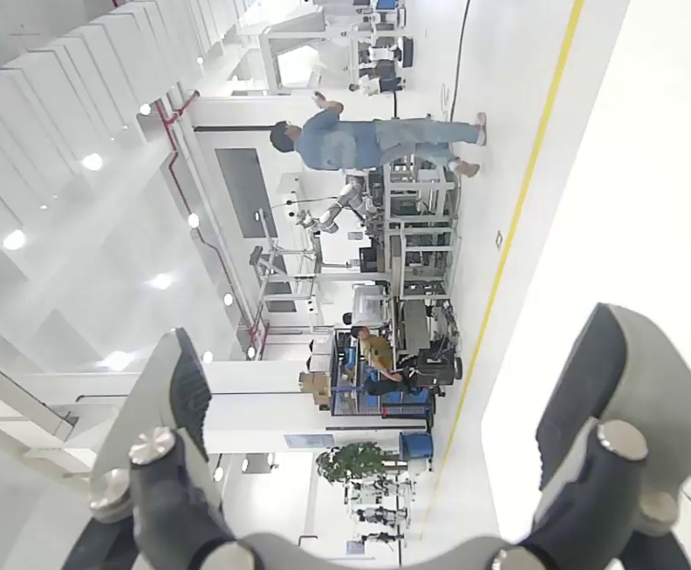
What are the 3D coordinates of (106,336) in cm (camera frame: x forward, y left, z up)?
(518.4, 301.0, -68.4)

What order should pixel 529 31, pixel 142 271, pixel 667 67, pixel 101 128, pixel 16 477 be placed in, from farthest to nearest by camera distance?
1. pixel 142 271
2. pixel 16 477
3. pixel 101 128
4. pixel 529 31
5. pixel 667 67

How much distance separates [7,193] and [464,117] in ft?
12.886

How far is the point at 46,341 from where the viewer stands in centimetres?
444.0

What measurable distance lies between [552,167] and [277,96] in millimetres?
5651

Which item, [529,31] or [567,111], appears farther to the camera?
[529,31]

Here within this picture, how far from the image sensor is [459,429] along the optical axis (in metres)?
4.093

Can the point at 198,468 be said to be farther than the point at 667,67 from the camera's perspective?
No

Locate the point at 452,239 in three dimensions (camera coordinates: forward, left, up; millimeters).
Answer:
(4372, -1239, 506)

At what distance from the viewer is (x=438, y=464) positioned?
200.50 inches

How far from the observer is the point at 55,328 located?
4.533 m

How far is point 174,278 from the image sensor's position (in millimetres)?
6353

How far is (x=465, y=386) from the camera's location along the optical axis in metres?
3.856

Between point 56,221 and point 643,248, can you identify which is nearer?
point 643,248

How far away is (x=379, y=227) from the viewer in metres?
4.751

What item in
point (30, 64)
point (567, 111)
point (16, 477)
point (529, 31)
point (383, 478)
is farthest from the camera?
point (383, 478)

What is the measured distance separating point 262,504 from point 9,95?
6.723 meters

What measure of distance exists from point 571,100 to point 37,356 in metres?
5.231

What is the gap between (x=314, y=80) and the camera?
6.812 metres

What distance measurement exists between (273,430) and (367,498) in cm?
236.8

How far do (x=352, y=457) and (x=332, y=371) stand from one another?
150.3 centimetres

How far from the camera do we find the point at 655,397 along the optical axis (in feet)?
0.249

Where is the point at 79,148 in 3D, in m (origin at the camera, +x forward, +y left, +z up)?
(3.735, 2.330, 1.195)
